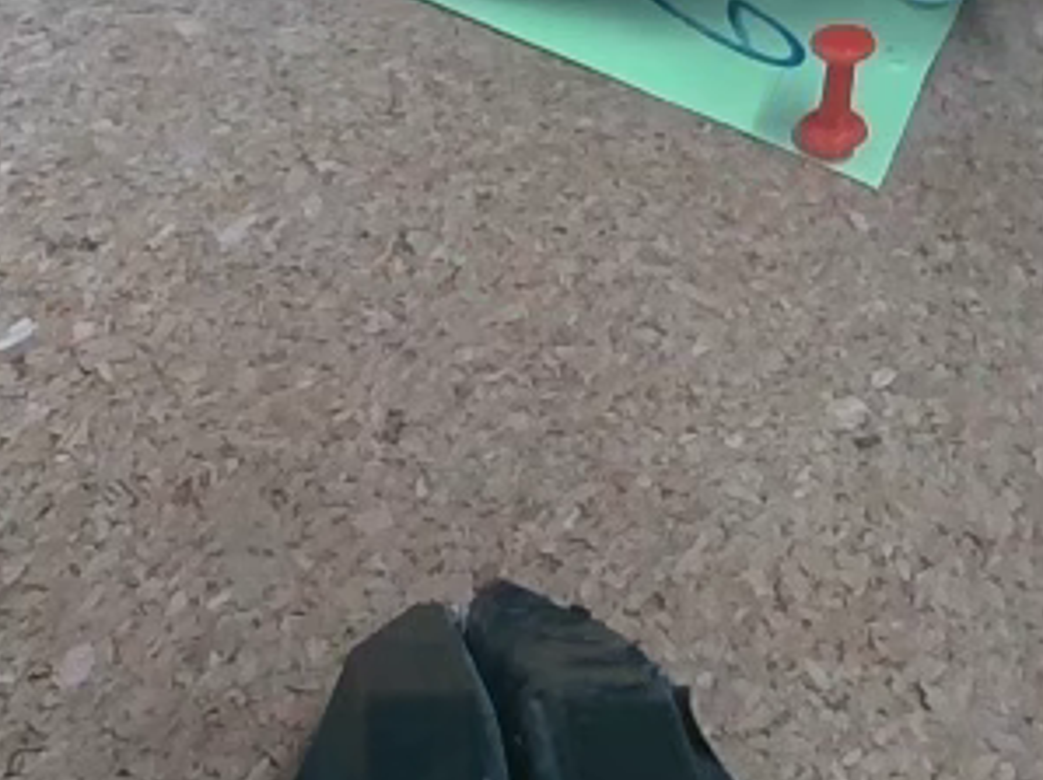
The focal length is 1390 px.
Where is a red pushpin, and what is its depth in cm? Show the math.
Position in the image: (838, 89)
Edges: (829, 158), (839, 26)
Apparent size = √((839 − 829)² + (158 − 26)²) = 132 px
Actual size ≈ 1.4 cm
Depth = focal length × actual size / apparent size = 1390 × 1.4 / 132 = 14.7 cm
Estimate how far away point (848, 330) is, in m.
0.14
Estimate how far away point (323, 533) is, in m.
0.11
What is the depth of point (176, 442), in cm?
11.9
